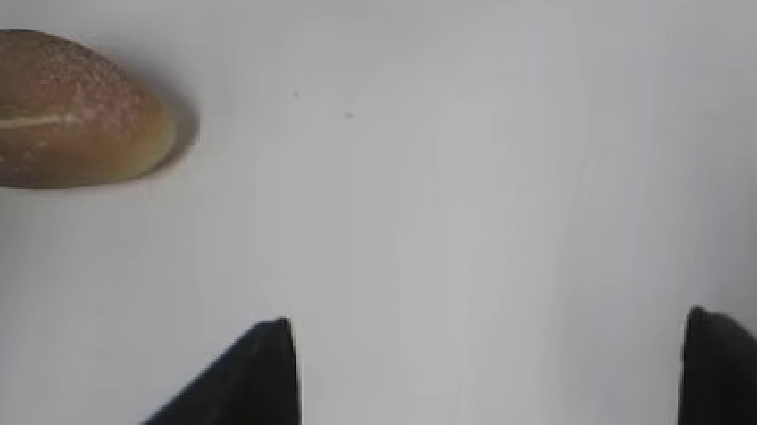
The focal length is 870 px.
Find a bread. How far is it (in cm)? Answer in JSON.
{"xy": [29, 111], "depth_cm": 33.9}
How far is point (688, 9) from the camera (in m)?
0.365
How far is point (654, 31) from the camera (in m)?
0.364
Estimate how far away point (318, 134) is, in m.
0.378
